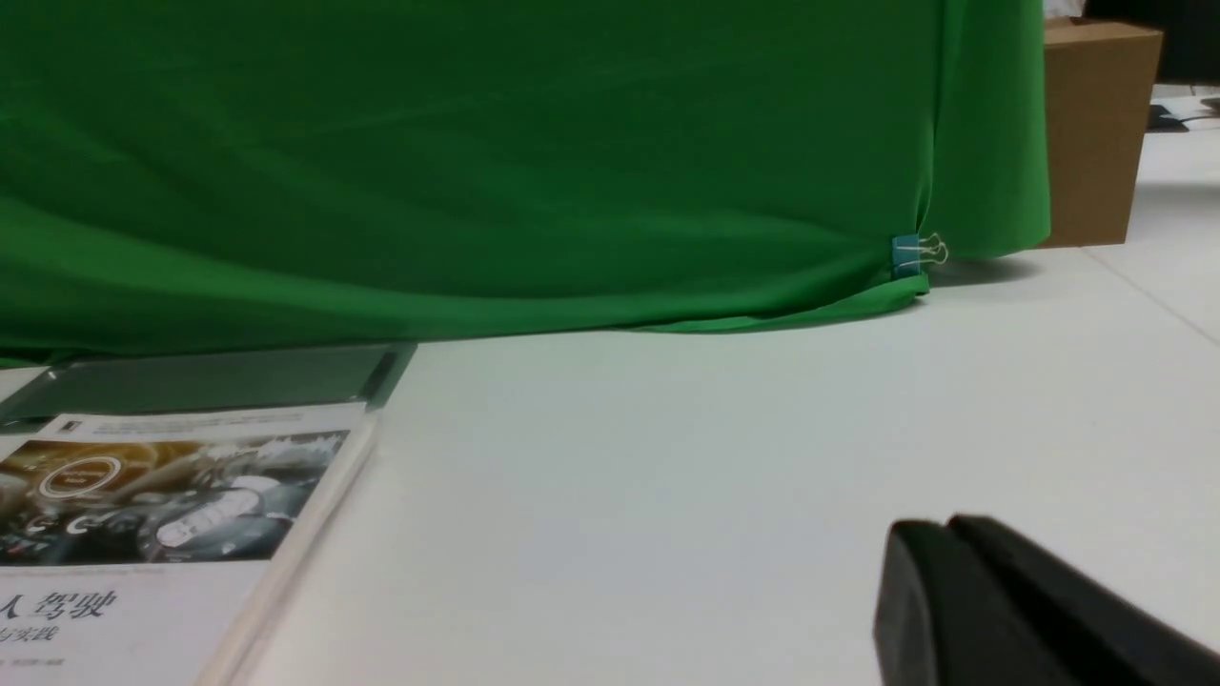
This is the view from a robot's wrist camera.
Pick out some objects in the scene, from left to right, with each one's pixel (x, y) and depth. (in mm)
1. book: [162, 550]; 389 mm
2. green cloth: [176, 175]; 608 mm
3. blue binder clip: [909, 252]; 606 mm
4. brown cardboard box: [1100, 76]; 622 mm

